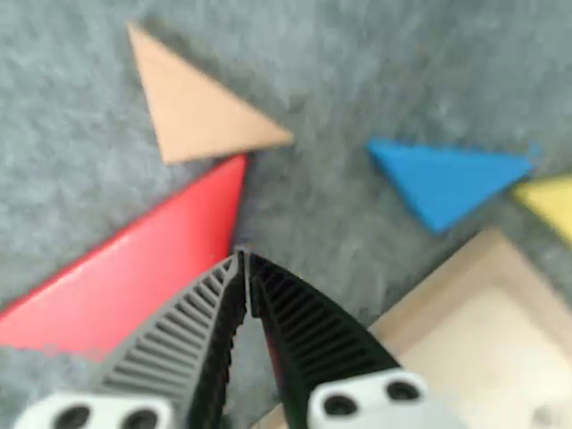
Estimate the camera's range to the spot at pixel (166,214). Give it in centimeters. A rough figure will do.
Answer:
About 12 centimeters from the camera.
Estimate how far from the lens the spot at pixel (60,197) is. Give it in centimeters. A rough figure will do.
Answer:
The camera is 12 centimeters from the spot at pixel (60,197).
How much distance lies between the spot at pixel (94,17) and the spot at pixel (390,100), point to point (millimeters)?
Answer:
~81 millimeters
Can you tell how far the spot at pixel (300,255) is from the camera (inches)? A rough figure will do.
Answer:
Estimated at 5 inches.
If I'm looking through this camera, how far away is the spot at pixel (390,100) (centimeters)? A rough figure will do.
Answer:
11 centimeters from the camera.
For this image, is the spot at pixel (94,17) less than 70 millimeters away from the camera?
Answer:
No.
